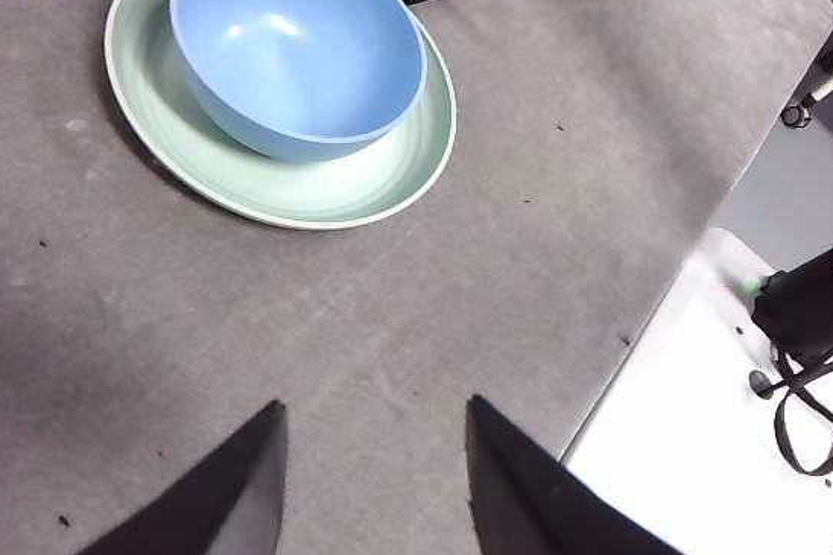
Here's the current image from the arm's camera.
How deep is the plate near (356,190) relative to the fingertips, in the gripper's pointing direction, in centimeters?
about 27.6 centimeters
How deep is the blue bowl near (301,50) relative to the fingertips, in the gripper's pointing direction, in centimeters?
about 33.7 centimeters
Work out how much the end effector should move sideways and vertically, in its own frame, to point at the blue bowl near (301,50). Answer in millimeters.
49 millimeters left, 39 millimeters up
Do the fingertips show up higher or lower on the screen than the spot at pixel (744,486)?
higher
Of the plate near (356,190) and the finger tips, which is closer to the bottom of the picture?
the finger tips
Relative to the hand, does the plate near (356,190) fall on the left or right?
left
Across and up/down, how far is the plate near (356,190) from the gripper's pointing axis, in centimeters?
1.4 centimeters left, 3.3 centimeters down
